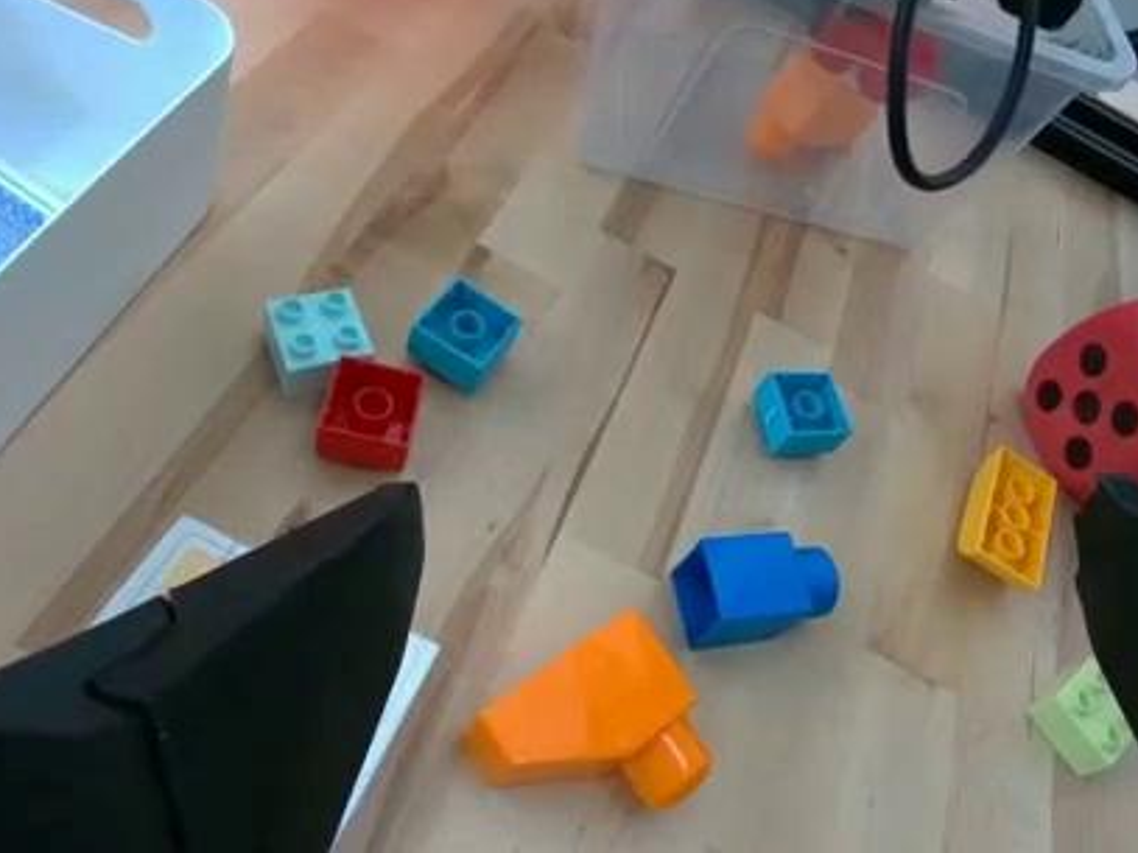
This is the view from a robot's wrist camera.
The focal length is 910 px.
> If you cut the picture in two and binned the half with the red plastic two-stud brick located at column 364, row 420, which half, left or right, did you bin?
(A) left (B) right
A
> Of the two sideways gaps around the red plastic two-stud brick located at column 364, row 420, is the gap to the left border the larger one?
(A) yes (B) no
B
